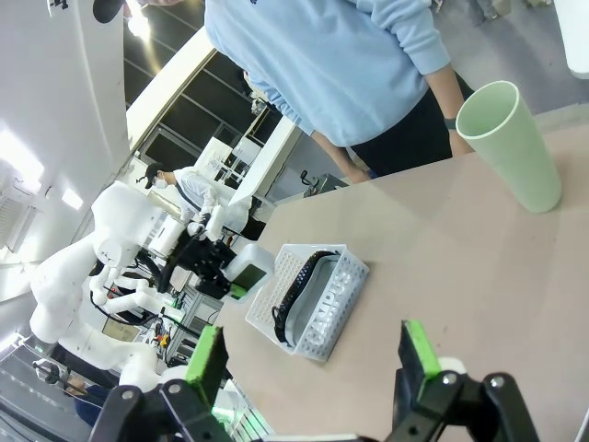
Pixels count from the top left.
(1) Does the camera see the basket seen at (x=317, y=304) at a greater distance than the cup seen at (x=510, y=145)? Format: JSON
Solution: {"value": true}
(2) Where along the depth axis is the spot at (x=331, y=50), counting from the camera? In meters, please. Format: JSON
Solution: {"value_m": 0.558}
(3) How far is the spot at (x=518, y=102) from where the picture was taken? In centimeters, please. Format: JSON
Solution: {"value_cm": 25.6}
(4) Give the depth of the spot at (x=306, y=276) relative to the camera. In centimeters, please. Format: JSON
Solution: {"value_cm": 58.9}
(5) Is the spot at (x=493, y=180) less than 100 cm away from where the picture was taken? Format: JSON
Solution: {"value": true}
